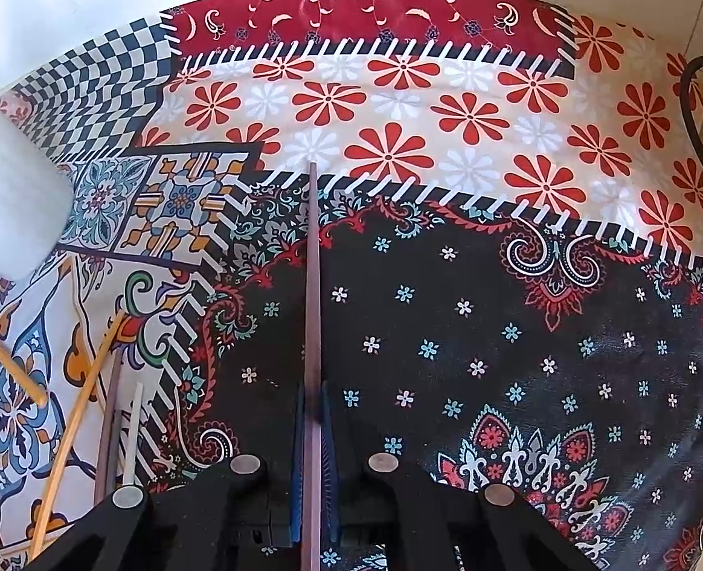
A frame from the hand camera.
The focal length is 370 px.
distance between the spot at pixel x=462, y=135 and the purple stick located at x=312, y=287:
10.3 centimetres.
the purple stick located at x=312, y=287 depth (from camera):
13.6 centimetres.
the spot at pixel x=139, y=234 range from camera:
16.7 centimetres.
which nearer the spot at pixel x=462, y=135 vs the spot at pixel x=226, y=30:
The spot at pixel x=462, y=135.
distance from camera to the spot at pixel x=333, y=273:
14.4 centimetres.
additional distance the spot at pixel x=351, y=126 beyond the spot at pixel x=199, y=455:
5.1 centimetres.
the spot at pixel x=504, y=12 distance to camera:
15.1 centimetres.
